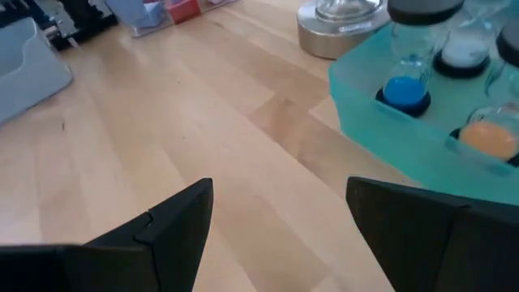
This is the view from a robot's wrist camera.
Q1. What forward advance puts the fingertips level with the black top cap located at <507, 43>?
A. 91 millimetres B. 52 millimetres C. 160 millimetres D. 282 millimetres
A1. B

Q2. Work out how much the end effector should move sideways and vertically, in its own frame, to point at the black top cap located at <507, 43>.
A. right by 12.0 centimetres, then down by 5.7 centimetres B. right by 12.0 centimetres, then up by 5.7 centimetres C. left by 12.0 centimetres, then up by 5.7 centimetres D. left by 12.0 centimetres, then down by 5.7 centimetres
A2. B

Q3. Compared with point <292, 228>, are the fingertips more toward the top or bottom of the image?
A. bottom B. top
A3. B

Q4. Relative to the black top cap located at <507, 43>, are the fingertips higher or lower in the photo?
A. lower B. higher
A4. A

